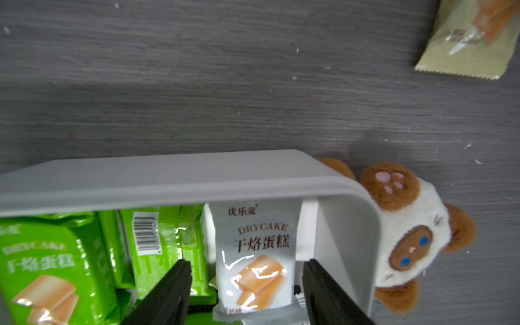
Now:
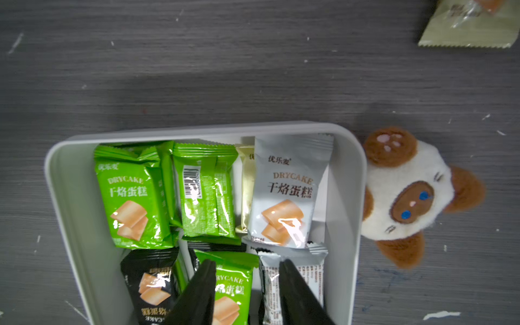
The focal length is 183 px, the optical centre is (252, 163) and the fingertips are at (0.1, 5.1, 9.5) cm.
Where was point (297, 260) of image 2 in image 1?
[286, 320]
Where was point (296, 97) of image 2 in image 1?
[282, 120]
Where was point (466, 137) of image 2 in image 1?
[449, 166]
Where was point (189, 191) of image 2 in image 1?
[143, 246]
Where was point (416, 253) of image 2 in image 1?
[411, 299]
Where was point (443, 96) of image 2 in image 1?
[432, 125]
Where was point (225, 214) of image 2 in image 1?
[195, 271]
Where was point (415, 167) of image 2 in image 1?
[416, 211]
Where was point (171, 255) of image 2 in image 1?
out of view
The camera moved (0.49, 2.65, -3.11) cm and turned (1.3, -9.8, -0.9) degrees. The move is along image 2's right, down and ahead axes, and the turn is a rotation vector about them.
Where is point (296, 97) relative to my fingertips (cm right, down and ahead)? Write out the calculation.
Same point in image 1: (282, 120)
Lens distortion: small
Without the rotation = (282, 120) rotated by (-1.3, 9.8, 0.9) degrees = (316, 123)
Shift in y = 123 - 97 = 26 px
Pixels from centre = 123 - 163 = -40 px
Depth = (focal length * move down - pixels from centre * move ahead) / shift = (183 * 2.65 - (-40) * (-3.11)) / 26 = (484.95 - 124.4) / 26 = 360.55 / 26 = 13.9 cm
Right of the camera ≈ 3.3 cm
Down from the camera ≈ -4.7 cm
From the fingertips = (right, down, depth) - fingertips = (3.3, -4.7, 13.9) - (0.1, 5.1, 9.5) = (3.2, -9.8, 4.4) cm
Would closing now pinch that exact spot? no
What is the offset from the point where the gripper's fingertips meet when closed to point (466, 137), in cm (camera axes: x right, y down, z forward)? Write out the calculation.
Same point in image 1: (449, 166)
Lens distortion: small
Without the rotation = (449, 166) rotated by (-1.3, 9.8, 0.9) degrees = (533, 176)
Shift in x = 533 - 466 = 67 px
Pixels from centre = 533 - 252 = 281 px
Depth = (focal length * move right - pixels from centre * move ahead) / shift = (183 * 0.49 - 281 * (-3.11)) / 67 = (89.67 - (-873.91)) / 67 = 963.58 / 67 = 14.4 cm
Right of the camera ≈ 16.9 cm
Down from the camera ≈ -1.9 cm
From the fingertips = (right, down, depth) - fingertips = (16.9, -1.9, 14.4) - (0.1, 5.1, 9.5) = (16.8, -7.0, 4.9) cm
Would closing now pinch that exact spot? no
